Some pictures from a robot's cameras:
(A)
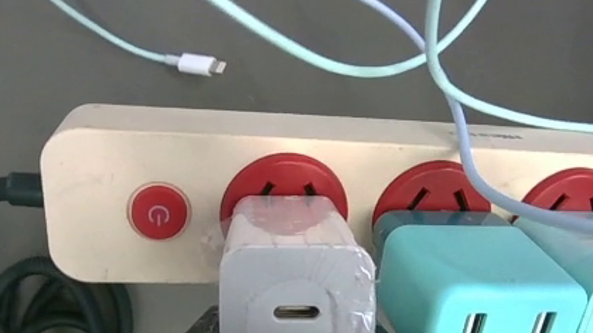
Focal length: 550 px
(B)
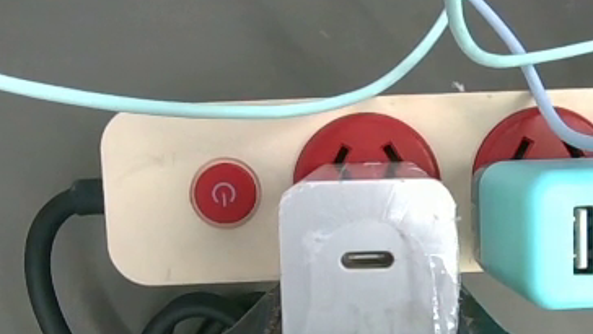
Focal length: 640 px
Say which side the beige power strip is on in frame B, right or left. Left
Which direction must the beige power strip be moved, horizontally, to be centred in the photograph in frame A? Left
